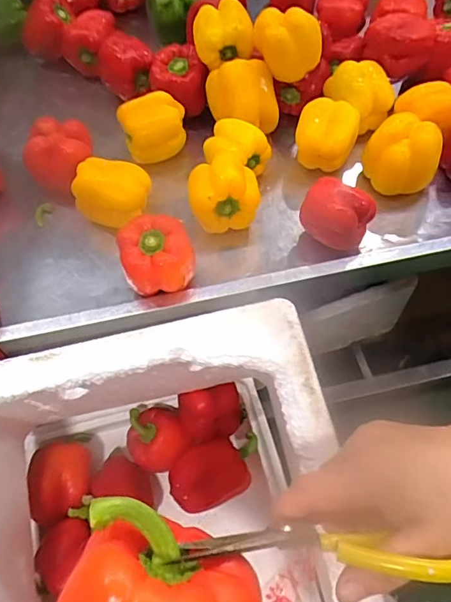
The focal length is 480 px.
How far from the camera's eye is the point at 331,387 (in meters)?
1.16

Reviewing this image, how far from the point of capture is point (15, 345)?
22.41 inches

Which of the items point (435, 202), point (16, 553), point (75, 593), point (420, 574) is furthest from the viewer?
point (435, 202)

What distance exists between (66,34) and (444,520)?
87.9 cm

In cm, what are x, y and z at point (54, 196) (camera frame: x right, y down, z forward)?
(-25.0, -15.3, 69.6)

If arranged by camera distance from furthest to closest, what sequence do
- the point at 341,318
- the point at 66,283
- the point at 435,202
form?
the point at 341,318
the point at 435,202
the point at 66,283

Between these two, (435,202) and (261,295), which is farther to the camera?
(435,202)

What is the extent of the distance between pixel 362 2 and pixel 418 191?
38.7cm

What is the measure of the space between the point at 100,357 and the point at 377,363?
3.151 ft

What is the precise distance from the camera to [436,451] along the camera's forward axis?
0.953 feet

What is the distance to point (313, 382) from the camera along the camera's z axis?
1.314 feet

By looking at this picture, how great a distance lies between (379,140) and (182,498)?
1.754 feet

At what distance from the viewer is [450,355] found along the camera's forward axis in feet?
4.01

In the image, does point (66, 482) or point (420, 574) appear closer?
point (420, 574)

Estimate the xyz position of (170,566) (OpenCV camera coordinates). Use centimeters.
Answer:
(-2.8, 13.4, 24.7)

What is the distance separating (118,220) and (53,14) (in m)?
0.45

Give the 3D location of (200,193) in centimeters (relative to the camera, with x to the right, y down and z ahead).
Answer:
(-3.1, -13.4, 59.5)

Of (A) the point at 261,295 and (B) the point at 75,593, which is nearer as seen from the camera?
(B) the point at 75,593

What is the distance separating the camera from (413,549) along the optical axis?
270mm

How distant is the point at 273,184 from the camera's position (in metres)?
0.71

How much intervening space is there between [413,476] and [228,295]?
341 mm

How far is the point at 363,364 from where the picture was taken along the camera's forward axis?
3.866 feet

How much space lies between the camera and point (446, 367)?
1.15m
